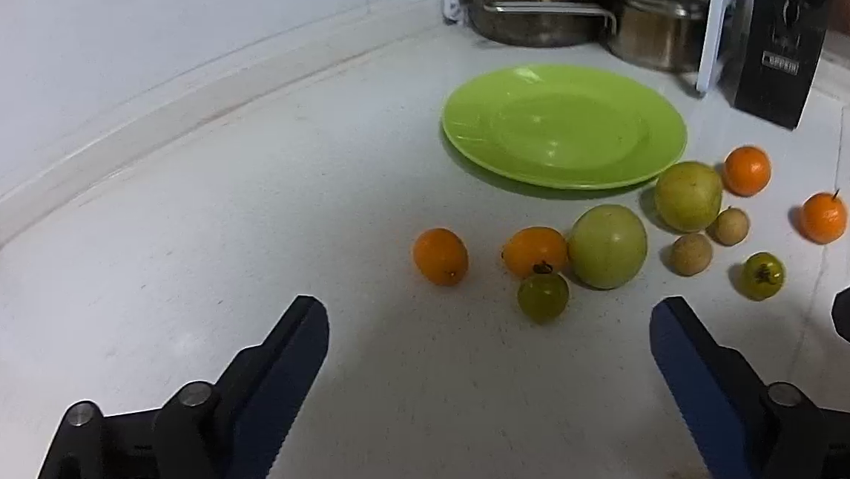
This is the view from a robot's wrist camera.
Thinking about the round lime-green plastic plate at (x=558, y=127), would the small orange round fruit at (x=438, y=251) need to go farther away from the camera or closer to the camera to end up in the same spot?
Answer: farther
Which way must the round lime-green plastic plate at (x=558, y=127) move to be centred horizontally in the photo, right or left?
Answer: left
Is the small orange round fruit at (x=438, y=251) over 6 cm wide? True or false?
Answer: false
To land on the small orange round fruit at (x=438, y=251), should the round lime-green plastic plate at (x=558, y=127) move up or down on screen?
Answer: down
